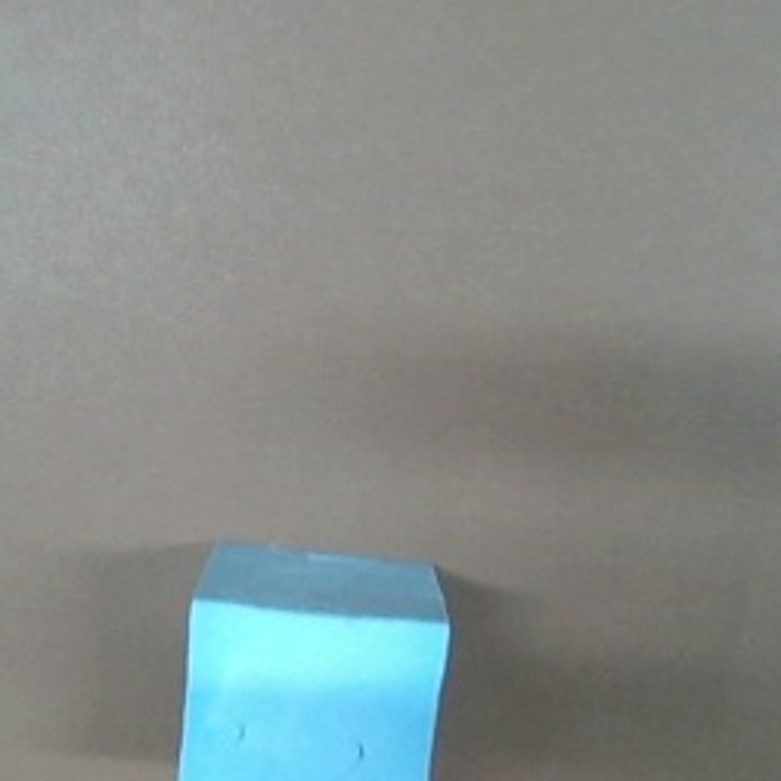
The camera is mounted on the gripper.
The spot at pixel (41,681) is 0 cm above the tabletop.
